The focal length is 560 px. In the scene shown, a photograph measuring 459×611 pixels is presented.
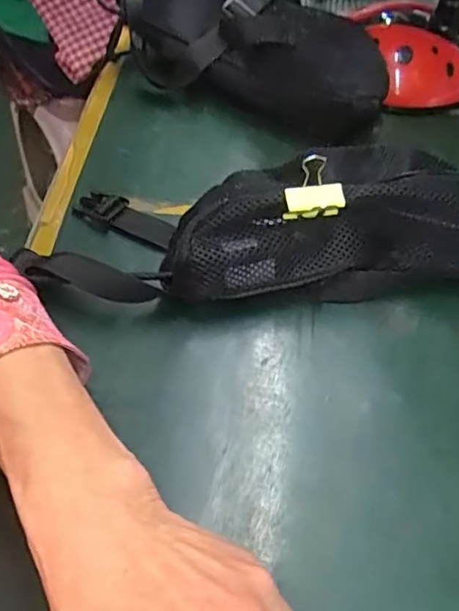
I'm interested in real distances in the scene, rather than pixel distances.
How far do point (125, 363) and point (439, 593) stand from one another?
0.247m

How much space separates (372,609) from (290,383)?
15.0 cm

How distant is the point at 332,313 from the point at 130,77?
1.133ft

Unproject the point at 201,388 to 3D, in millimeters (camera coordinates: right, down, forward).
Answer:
(-19, 57, 386)

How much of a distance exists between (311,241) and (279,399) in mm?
118

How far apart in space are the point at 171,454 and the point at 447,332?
21.9 cm

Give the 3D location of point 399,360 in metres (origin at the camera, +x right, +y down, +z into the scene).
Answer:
(0.124, 0.041, 0.397)

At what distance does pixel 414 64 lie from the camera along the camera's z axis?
1.895 feet

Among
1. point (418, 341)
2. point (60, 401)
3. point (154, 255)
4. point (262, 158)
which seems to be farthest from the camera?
point (262, 158)

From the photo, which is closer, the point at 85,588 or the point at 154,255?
the point at 85,588

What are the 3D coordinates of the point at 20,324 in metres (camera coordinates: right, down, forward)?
(-0.108, 0.010, 0.303)

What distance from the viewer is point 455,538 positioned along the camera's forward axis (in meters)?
0.318

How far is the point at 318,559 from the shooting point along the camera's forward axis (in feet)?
1.045

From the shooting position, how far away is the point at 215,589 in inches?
8.73

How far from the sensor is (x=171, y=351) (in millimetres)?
406

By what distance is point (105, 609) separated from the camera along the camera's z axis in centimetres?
21.4

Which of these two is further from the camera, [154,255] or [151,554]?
[154,255]

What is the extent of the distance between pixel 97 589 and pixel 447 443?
0.240 meters

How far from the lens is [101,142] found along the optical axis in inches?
21.55

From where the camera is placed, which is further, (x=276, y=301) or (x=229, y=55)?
(x=229, y=55)

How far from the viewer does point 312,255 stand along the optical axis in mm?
413

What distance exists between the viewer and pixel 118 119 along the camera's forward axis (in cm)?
57.4

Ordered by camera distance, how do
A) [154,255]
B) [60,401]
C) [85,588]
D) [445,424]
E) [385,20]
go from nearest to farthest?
[85,588] < [60,401] < [445,424] < [154,255] < [385,20]
